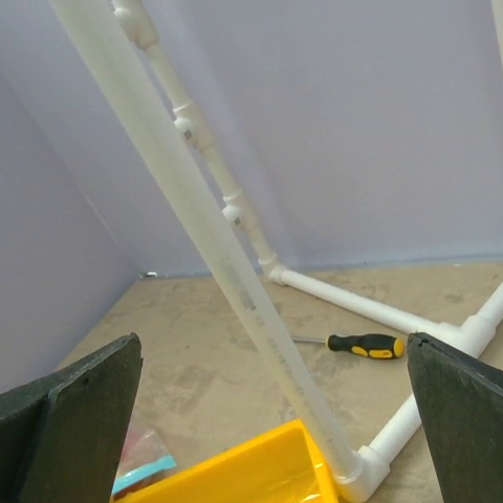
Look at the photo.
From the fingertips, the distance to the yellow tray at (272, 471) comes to thirty-seven centimetres.
